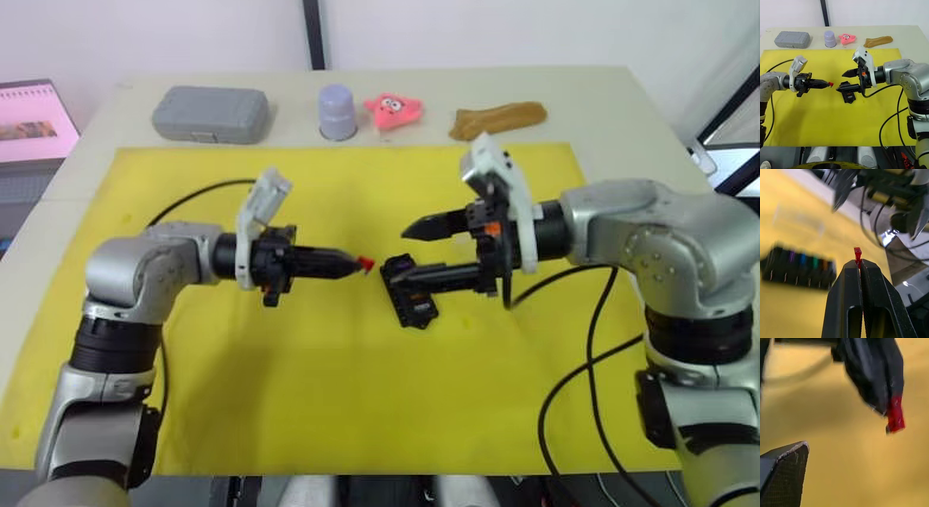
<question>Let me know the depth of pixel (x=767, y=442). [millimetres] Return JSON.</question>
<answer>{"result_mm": 341}</answer>
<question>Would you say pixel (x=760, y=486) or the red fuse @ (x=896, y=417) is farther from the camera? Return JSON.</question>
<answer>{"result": "red fuse @ (x=896, y=417)"}</answer>
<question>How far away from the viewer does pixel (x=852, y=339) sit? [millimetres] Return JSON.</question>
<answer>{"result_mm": 165}</answer>
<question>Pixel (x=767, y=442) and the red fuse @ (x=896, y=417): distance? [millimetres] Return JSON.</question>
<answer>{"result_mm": 242}</answer>
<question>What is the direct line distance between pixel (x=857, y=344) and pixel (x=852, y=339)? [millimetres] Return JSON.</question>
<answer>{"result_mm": 6}</answer>
